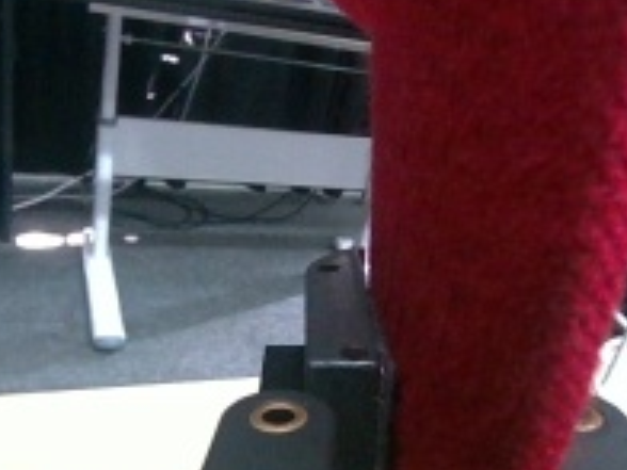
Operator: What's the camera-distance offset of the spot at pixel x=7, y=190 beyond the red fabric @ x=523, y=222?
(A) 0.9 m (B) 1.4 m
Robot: B
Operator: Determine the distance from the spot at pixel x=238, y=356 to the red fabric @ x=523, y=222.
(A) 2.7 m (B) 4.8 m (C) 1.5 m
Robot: C
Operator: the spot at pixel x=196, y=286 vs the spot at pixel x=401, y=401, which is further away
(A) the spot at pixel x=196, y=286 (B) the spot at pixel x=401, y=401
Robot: A
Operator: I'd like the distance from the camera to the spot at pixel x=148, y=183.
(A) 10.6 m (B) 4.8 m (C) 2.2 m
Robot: C
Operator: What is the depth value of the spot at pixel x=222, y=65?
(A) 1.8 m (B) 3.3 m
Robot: A
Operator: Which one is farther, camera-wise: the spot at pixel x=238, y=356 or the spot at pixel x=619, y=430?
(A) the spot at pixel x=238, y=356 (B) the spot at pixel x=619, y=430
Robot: A
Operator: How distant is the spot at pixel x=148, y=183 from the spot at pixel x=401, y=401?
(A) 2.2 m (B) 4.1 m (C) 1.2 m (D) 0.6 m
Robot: A
